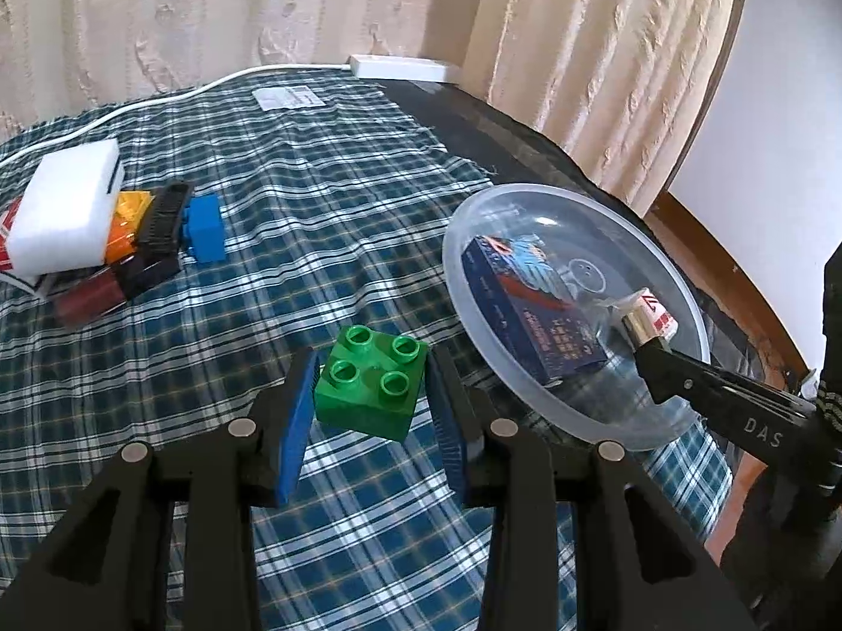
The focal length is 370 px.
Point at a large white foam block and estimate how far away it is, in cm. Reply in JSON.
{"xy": [60, 228], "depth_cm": 13.2}
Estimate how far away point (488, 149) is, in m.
0.389
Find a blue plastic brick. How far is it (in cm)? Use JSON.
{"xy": [203, 231], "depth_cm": 20.6}
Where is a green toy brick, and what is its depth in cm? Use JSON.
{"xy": [367, 390], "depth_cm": 10.7}
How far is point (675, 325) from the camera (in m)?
0.192
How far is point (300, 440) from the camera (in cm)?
8.7
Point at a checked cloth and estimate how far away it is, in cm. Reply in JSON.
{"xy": [340, 196], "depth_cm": 29.1}
